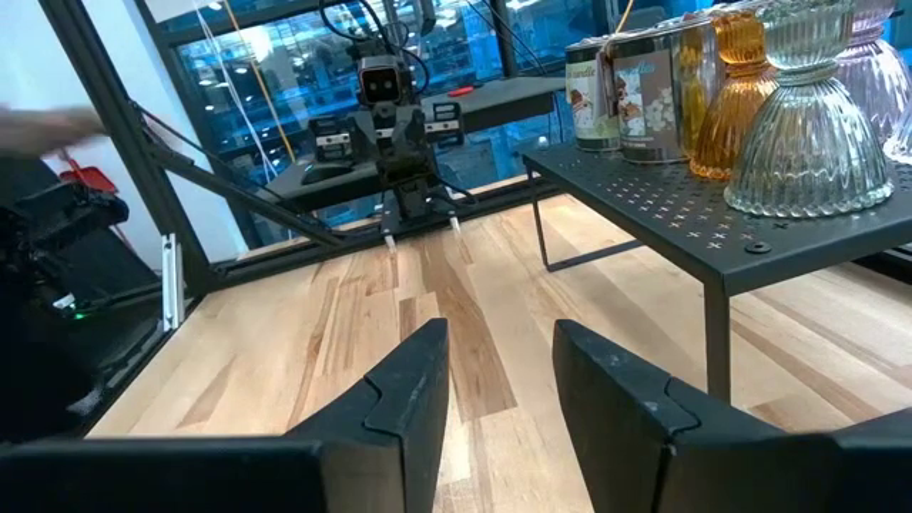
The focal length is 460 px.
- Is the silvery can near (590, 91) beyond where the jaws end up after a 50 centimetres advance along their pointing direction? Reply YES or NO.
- NO.
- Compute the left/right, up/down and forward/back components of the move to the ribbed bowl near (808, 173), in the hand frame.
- Right by 14.3 centimetres, up by 1.9 centimetres, forward by 11.0 centimetres.
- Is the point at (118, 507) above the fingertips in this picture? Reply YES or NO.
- NO.
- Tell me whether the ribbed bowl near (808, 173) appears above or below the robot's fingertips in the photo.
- Above.
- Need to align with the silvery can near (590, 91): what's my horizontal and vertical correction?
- Right by 8.9 centimetres, up by 5.1 centimetres.
